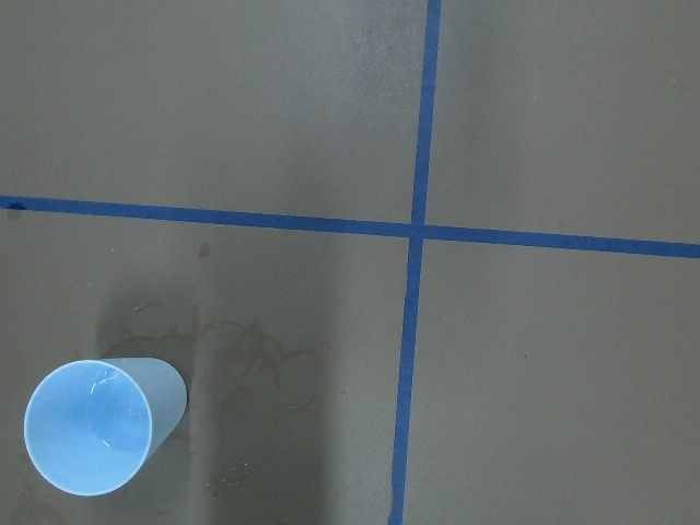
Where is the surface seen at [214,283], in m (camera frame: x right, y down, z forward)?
(-0.100, 0.017, 0.372)

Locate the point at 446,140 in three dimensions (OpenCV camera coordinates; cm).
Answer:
(7.0, -8.7, 36.7)

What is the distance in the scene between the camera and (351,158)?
1.213ft

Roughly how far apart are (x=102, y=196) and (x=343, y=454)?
261mm

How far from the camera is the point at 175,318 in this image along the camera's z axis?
37.3 centimetres

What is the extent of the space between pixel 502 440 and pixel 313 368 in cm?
14.4

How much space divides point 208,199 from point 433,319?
18.7cm

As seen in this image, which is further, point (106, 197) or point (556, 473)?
point (106, 197)

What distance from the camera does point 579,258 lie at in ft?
1.18

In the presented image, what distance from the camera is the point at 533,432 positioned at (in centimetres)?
35.7

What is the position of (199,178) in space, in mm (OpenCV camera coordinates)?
(-112, -61, 375)

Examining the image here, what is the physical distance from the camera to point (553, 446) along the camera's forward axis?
356 millimetres

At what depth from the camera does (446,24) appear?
0.37m

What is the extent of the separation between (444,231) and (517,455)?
0.17m

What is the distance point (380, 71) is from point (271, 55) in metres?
0.08

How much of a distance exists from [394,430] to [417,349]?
0.06 m

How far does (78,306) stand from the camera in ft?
1.24

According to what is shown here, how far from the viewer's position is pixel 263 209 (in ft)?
1.22

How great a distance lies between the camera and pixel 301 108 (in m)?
0.37

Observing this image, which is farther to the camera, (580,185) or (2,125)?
(2,125)
